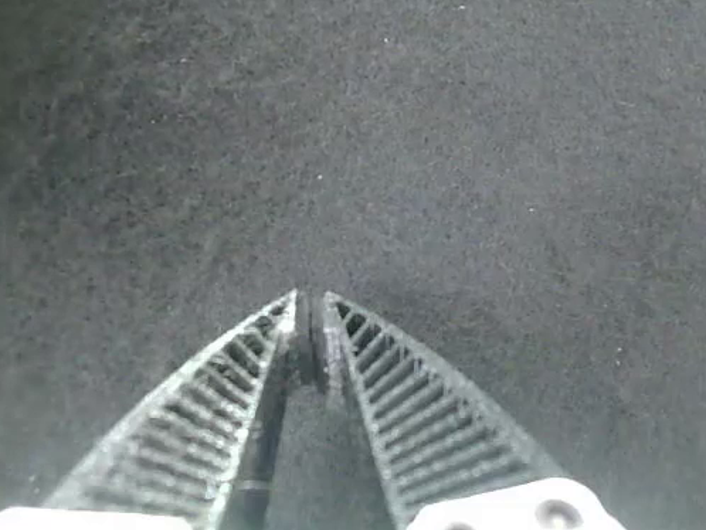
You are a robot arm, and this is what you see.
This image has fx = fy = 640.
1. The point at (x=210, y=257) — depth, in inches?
6.0
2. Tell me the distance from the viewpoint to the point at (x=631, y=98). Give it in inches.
7.0
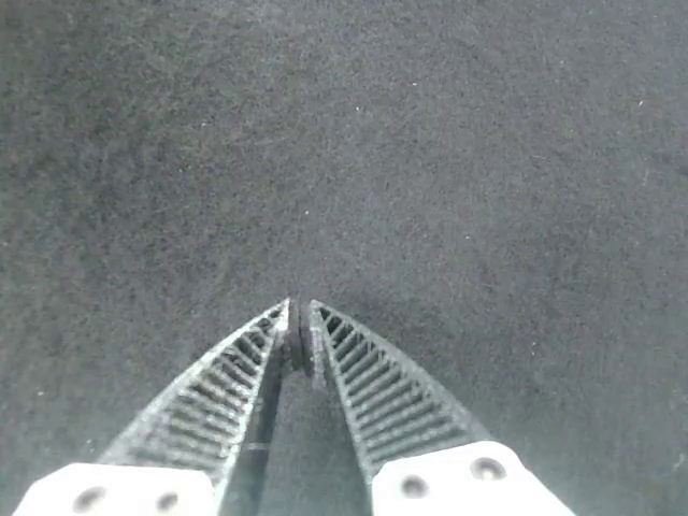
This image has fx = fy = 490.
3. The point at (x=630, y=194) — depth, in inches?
7.3
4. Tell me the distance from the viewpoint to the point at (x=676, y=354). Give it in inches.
7.0
